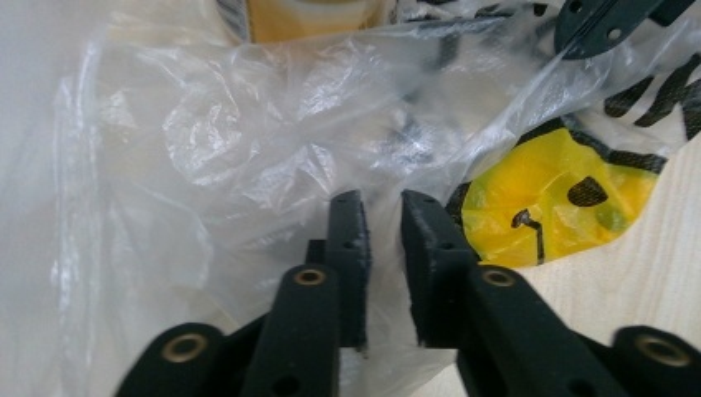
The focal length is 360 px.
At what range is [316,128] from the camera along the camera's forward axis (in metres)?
0.10

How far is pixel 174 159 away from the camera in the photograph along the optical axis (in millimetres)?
104

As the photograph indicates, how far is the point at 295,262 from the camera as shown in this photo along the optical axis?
3.97 inches

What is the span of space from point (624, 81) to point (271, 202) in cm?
10.8

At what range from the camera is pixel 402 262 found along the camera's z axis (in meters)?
0.10

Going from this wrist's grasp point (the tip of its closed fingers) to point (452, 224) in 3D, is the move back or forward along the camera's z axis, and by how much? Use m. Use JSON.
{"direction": "back", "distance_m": 0.030}

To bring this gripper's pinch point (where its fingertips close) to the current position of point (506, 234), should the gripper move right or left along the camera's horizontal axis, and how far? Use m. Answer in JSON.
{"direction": "right", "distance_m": 0.034}

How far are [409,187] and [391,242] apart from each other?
1.6 centimetres

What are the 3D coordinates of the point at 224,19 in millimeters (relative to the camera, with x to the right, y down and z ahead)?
(-38, -55, 109)

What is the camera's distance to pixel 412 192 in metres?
0.10

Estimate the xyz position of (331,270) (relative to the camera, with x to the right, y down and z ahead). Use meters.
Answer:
(-0.003, 0.014, 0.070)

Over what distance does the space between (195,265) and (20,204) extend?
0.175 feet

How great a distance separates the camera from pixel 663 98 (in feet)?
0.35

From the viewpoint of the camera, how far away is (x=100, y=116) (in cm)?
10.6

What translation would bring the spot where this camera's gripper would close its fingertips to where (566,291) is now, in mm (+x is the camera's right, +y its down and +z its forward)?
(64, 26, 9)

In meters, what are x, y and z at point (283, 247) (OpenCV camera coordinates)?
(-0.018, 0.014, 0.101)

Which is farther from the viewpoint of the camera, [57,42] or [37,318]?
[57,42]

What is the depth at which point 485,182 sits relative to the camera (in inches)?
3.80

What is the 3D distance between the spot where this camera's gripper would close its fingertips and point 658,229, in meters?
0.10

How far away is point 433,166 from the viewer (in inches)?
3.93

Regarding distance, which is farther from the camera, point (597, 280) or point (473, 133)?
point (597, 280)

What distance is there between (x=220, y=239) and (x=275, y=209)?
0.057ft

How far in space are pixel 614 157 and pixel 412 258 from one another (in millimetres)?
78

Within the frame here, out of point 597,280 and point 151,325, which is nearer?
point 151,325

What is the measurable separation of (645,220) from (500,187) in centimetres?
7.1
